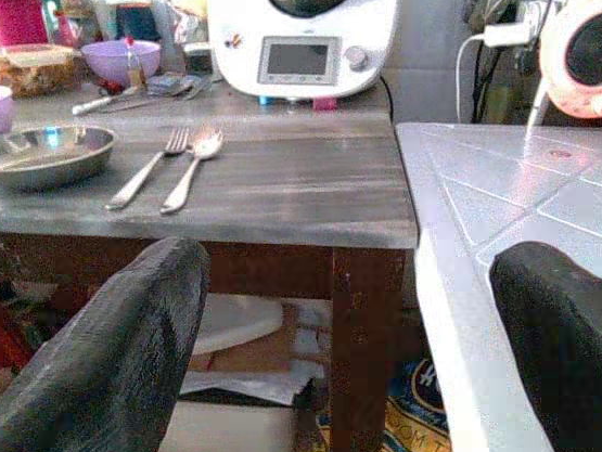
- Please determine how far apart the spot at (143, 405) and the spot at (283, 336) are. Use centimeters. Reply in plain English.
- Measured in 3D, the distance from the spot at (143, 405) to the spot at (283, 336) is 81.1 cm.
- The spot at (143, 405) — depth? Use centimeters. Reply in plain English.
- The camera is separated from the spot at (143, 405) by 6.7 cm.
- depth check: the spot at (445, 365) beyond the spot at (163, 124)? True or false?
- False.
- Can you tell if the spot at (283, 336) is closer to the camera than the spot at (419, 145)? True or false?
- False.
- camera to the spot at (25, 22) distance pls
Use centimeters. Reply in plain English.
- Looking through the camera, the spot at (25, 22) is about 83.8 cm away.
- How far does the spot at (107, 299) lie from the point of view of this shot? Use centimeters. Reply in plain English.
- Seen from the camera, the spot at (107, 299) lies at a depth of 6.9 cm.
